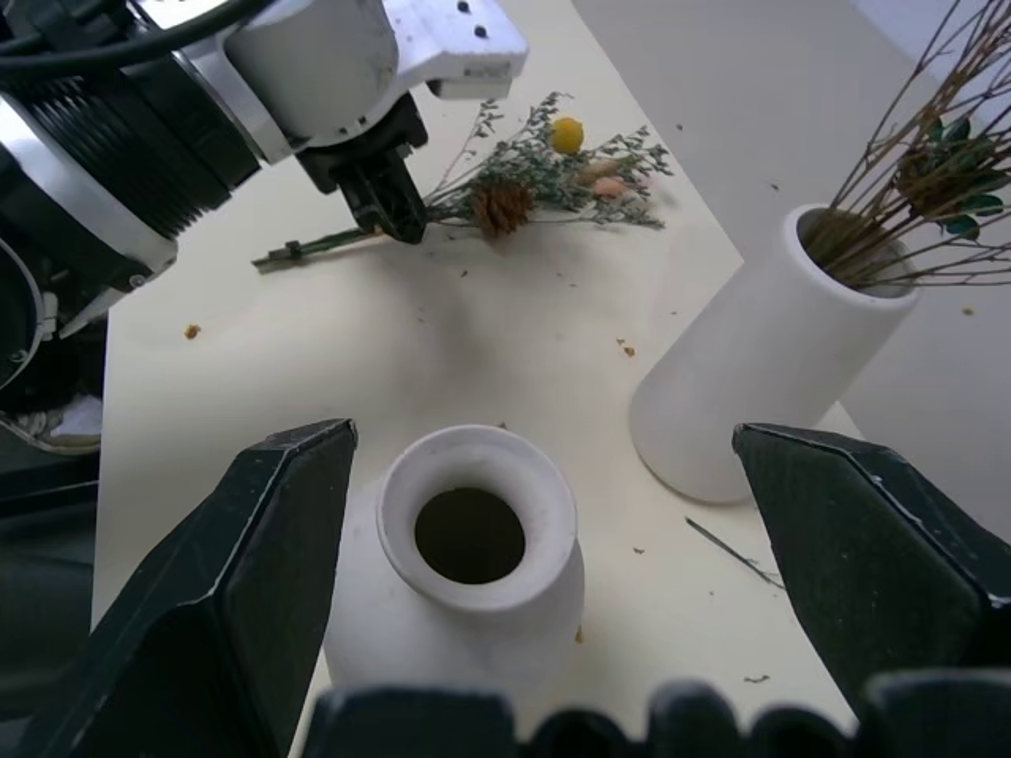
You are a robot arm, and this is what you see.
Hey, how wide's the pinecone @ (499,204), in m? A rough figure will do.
I'd put it at 0.04 m.
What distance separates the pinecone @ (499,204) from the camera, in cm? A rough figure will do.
Depth: 38 cm.
